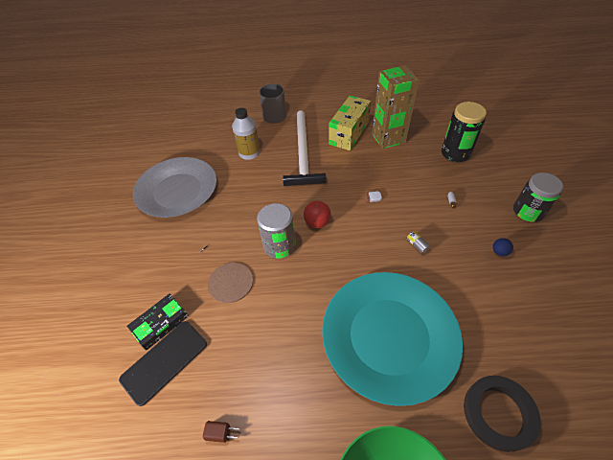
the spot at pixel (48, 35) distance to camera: 1.55 m
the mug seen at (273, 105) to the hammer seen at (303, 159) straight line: 0.21 m
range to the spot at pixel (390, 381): 0.68 m
